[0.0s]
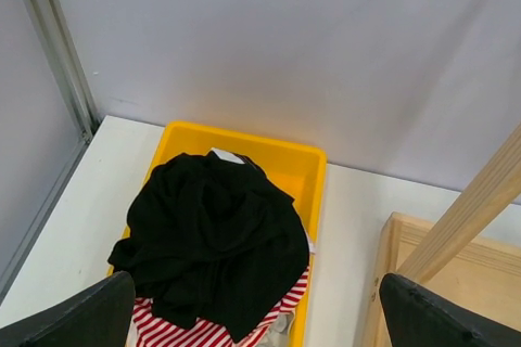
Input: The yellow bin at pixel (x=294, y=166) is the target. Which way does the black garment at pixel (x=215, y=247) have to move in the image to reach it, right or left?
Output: Right.
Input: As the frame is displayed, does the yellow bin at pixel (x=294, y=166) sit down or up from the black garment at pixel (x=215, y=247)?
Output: Up.
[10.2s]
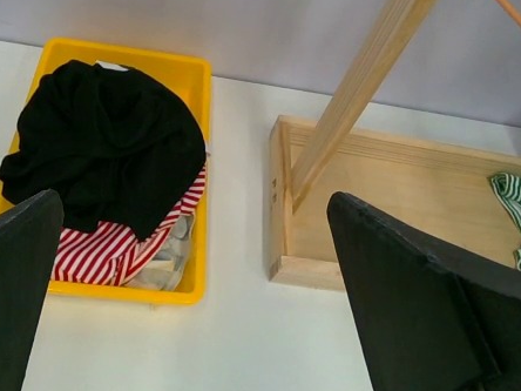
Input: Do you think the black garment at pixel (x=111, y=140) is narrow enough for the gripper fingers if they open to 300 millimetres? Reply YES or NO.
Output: YES.
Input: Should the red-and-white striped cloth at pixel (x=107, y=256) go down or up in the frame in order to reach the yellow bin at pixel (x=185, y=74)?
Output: Up.
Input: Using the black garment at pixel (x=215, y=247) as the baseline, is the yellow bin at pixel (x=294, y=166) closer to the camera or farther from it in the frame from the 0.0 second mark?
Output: Farther.
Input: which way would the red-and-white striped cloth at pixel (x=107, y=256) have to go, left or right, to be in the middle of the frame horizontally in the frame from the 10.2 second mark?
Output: Right.
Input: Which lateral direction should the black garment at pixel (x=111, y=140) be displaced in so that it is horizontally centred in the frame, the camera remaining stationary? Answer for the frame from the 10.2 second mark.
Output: Right.
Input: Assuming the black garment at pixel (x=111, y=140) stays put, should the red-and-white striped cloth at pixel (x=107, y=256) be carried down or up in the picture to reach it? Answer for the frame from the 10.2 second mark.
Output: Up.
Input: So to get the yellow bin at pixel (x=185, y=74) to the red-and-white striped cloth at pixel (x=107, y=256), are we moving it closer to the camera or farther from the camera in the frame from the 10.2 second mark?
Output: Closer.
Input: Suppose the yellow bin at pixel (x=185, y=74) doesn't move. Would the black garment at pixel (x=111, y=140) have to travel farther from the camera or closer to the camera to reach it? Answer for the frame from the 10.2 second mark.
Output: Farther.
